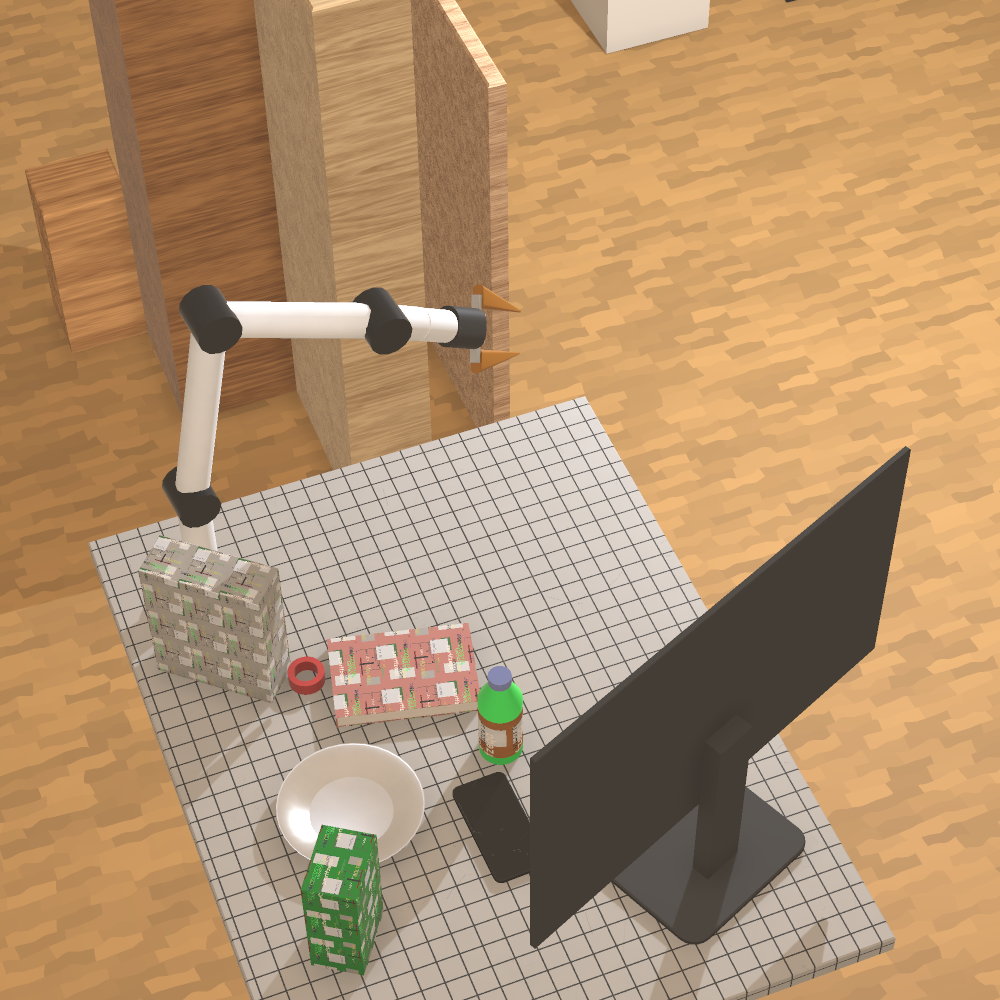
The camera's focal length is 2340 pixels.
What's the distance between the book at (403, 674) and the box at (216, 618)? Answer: 0.27 metres
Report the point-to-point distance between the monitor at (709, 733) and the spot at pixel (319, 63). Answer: 1.40 metres
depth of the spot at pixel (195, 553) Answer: 2.97 metres
